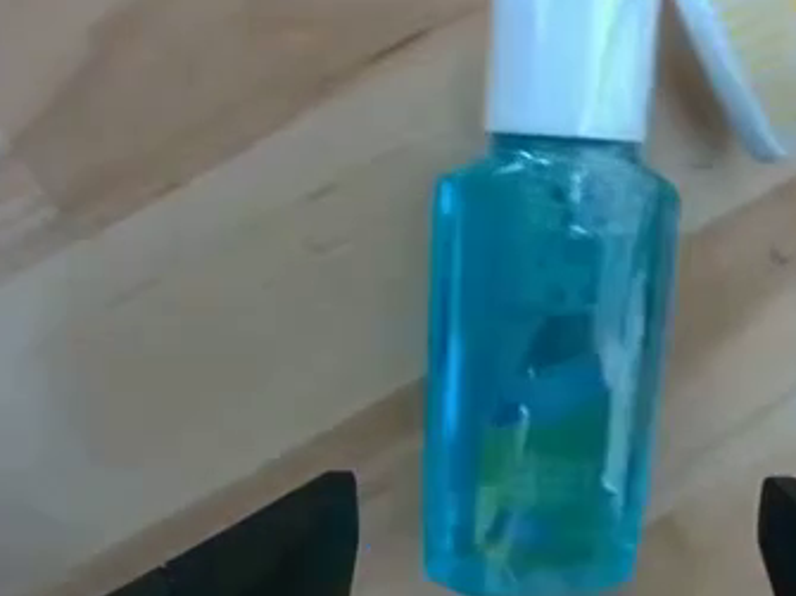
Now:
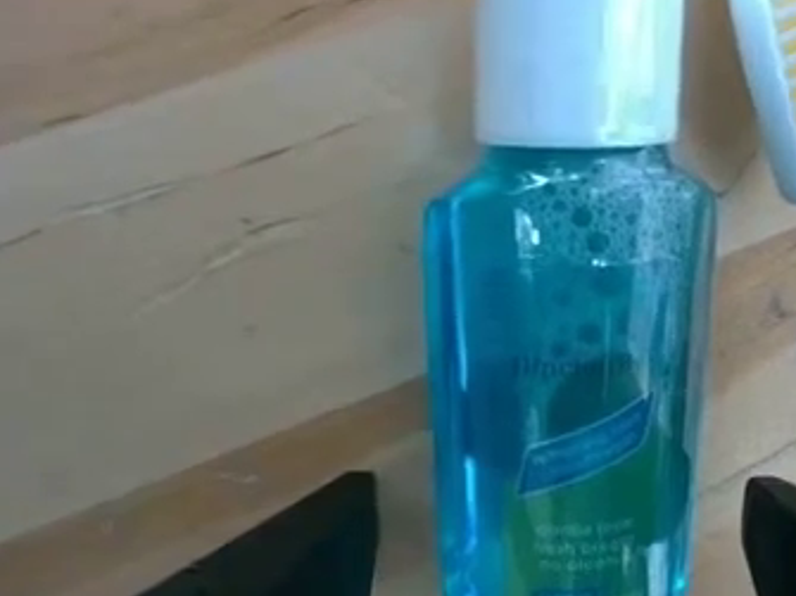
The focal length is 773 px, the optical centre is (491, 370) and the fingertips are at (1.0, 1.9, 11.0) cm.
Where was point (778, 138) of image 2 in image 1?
[738, 110]
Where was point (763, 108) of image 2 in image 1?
[720, 85]
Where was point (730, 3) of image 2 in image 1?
[679, 2]
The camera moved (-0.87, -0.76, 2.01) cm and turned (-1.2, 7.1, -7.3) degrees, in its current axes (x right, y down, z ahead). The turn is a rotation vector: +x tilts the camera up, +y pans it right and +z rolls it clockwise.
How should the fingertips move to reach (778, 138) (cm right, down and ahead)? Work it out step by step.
Same point in image 1: (738, 110)
Lens distortion: small
Corrected for the turn = (738, 110) rotated by (1.2, -7.1, 7.3) degrees = (668, 128)
Parallax in x = 668 − 778 = -110 px
Pixels from centre = 668 − 491 = 177 px
Depth = (focal length × move right − pixels from centre × move ahead) ÷ parallax = (773 × (-0.87) − 177 × 2.01) ÷ (-110) = (-672.51 − 355.77) ÷ (-110) = -1028.28 ÷ (-110) = 9.3 cm
Right of the camera = (x − centre x) × depth ÷ focal length = (778 − 491) × 9.3 ÷ 773 = 3.5 cm
Down from the camera = (y − centre y) × depth ÷ focal length = (138 − 370) × 9.3 ÷ 773 = -2.8 cm
From the fingertips = (right, down, depth) − fingertips = (3.5, -2.8, 9.3) − (1.0, 1.9, 11.0) = (2.5, -4.7, -1.7) cm
Would the fingertips close on that exact spot? no
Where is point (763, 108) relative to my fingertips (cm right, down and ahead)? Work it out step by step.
Same point in image 1: (720, 85)
Lens distortion: small
Corrected for the turn = (720, 85) rotated by (1.2, -7.1, 7.3) degrees = (655, 100)
Parallax in x = 655 − 763 = -108 px
Pixels from centre = 655 − 491 = 164 px
Depth = (focal length × move right − pixels from centre × move ahead) ÷ parallax = (773 × (-0.87) − 164 × 2.01) ÷ (-108) = (-672.51 − 329.64) ÷ (-108) = -1002.15 ÷ (-108) = 9.3 cm
Right of the camera = (x − centre x) × depth ÷ focal length = (763 − 491) × 9.3 ÷ 773 = 3.3 cm
Down from the camera = (y − centre y) × depth ÷ focal length = (108 − 370) × 9.3 ÷ 773 = -3.2 cm
From the fingertips = (right, down, depth) − fingertips = (3.3, -3.2, 9.3) − (1.0, 1.9, 11.0) = (2.3, -5.1, -1.7) cm
Would the fingertips close on that exact spot? no
